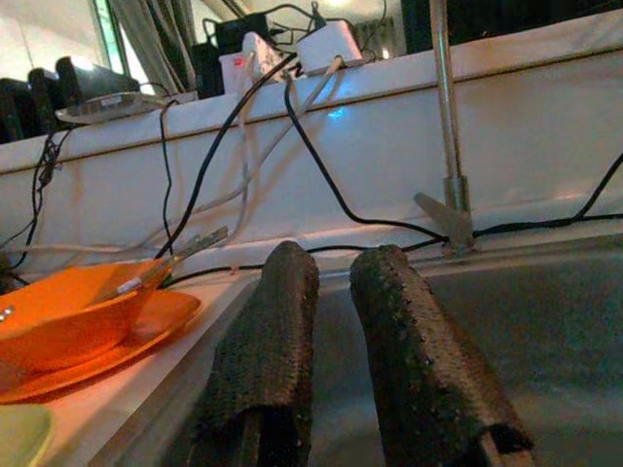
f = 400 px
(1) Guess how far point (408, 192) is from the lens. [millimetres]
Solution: 478mm.
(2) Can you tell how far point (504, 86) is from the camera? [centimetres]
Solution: 45.3cm.
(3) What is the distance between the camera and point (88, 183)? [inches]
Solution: 21.5in.
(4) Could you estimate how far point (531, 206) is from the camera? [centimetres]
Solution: 47.7cm.
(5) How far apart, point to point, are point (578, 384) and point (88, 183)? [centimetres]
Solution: 65.3cm.
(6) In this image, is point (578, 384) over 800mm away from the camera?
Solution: No.
